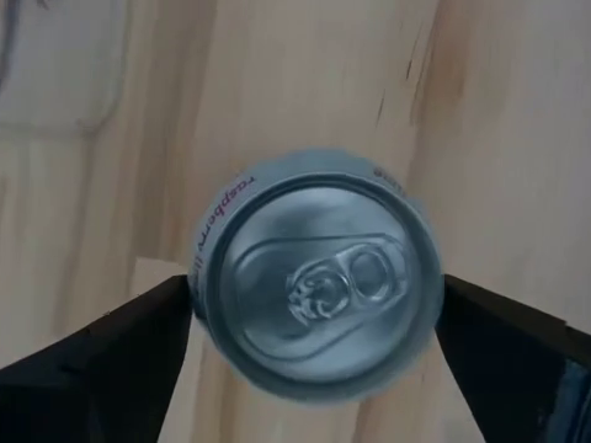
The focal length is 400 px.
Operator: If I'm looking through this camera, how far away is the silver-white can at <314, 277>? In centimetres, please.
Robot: 9.0 centimetres
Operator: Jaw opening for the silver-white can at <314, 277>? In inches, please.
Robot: 2.2 inches
